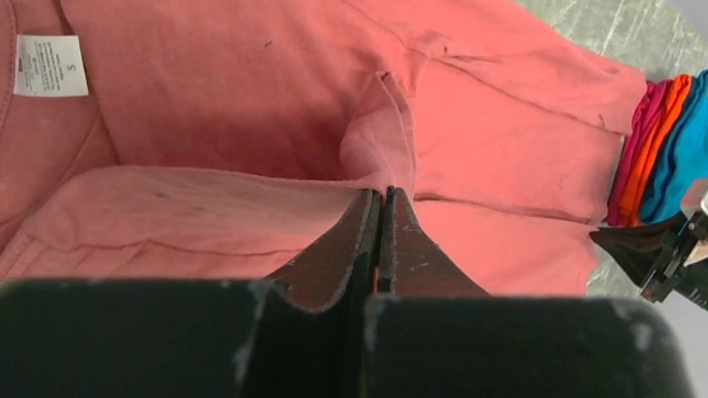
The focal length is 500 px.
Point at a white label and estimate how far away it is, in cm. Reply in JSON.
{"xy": [49, 60], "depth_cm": 20.9}
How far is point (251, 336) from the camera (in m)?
0.035
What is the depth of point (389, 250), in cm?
9.5
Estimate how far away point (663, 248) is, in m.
0.494
